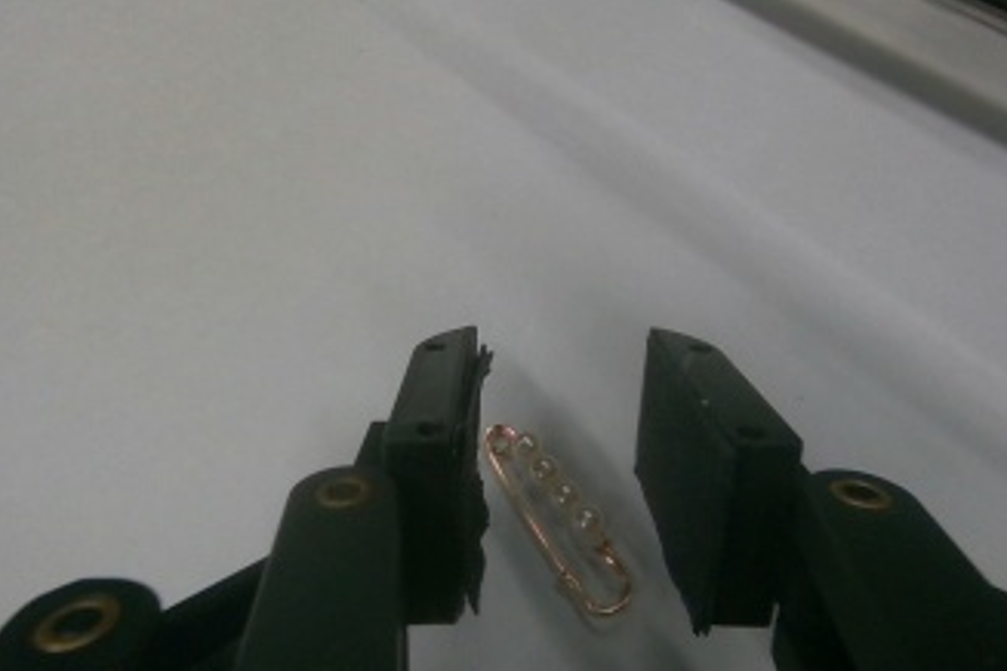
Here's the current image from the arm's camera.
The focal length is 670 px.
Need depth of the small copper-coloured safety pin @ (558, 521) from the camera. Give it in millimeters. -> 117 millimeters.
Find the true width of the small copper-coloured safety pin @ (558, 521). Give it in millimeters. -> 11 millimeters.
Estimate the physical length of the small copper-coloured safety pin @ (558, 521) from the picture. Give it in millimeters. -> 38 millimeters.
